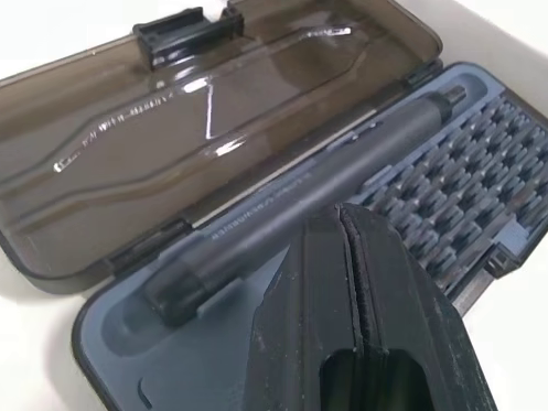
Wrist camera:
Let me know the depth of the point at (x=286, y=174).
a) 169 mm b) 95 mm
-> a
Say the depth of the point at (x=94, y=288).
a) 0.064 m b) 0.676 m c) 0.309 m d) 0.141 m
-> d
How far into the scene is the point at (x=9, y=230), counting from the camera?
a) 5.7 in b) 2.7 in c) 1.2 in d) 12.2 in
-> a
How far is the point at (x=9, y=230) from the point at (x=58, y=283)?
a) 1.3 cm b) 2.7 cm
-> b
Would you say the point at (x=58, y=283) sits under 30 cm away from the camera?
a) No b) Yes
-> b
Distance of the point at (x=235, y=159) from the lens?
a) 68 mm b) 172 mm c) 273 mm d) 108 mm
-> b
